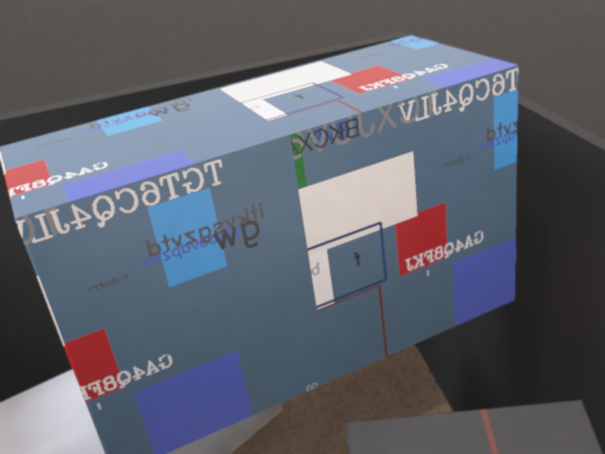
The box at [270, 233] closer than 10 cm to the lens?
No.
please estimate depth for the spot at pixel [5, 377]
[centimeters]
37.7 cm.
What's the z-distance of the spot at pixel [254, 262] from the camera? [centimeters]
21.7 cm.
what is distance of the spot at pixel [449, 376] to the camera
[centimeters]
43.3 cm.
